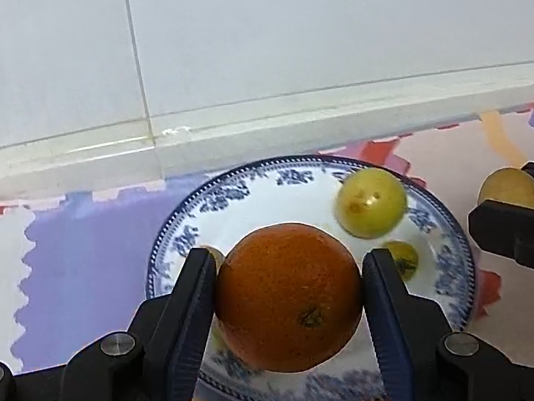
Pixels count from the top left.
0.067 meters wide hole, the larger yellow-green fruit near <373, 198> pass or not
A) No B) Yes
B
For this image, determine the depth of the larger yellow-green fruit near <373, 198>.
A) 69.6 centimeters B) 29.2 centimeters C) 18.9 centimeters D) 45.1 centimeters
B
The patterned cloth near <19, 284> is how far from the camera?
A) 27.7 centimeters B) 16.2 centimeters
A
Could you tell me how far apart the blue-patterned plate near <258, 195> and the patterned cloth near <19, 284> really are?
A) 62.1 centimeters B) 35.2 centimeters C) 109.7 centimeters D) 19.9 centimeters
D
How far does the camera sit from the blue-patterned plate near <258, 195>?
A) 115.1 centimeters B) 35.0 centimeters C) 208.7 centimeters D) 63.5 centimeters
B
